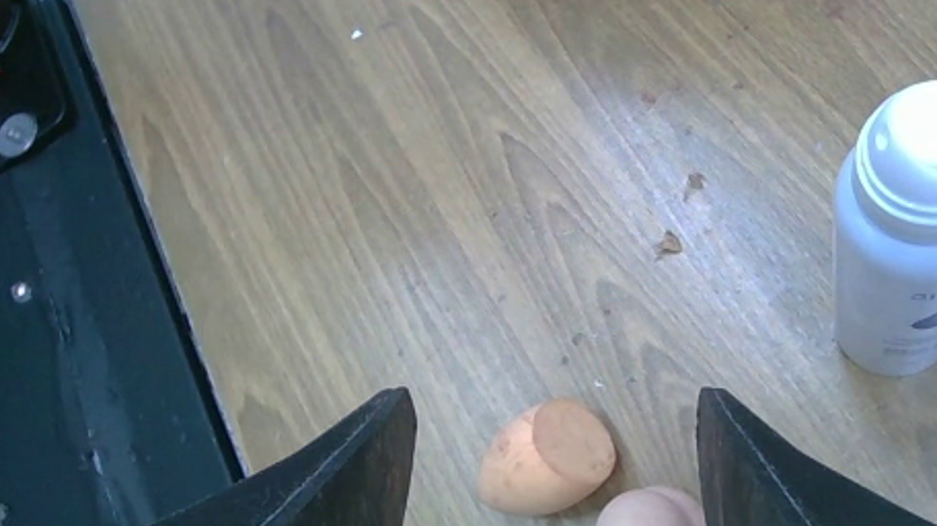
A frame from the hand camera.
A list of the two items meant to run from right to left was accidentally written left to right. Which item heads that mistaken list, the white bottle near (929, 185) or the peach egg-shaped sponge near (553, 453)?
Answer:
the peach egg-shaped sponge
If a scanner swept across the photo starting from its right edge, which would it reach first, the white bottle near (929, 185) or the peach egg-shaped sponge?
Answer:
the white bottle
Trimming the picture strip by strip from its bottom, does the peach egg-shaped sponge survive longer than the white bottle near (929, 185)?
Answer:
no
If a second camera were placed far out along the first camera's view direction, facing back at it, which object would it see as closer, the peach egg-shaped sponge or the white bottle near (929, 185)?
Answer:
the peach egg-shaped sponge
